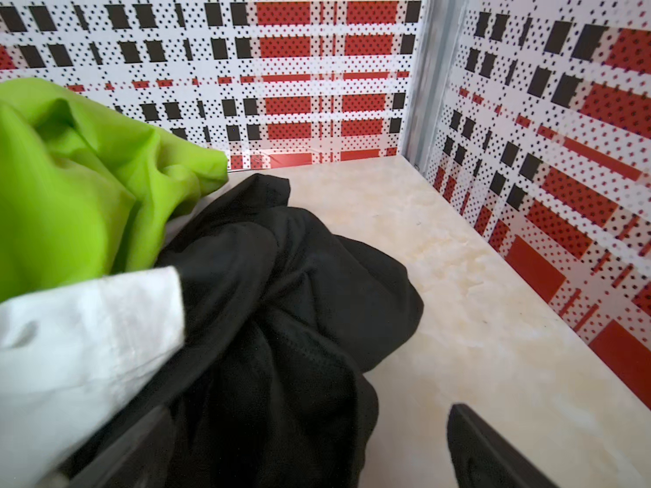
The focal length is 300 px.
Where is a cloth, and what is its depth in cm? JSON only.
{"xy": [2, 392], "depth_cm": 8.4}
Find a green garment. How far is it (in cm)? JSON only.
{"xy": [37, 189], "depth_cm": 11.1}
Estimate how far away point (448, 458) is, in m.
0.169
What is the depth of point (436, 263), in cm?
28.5
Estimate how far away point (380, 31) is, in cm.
39.7
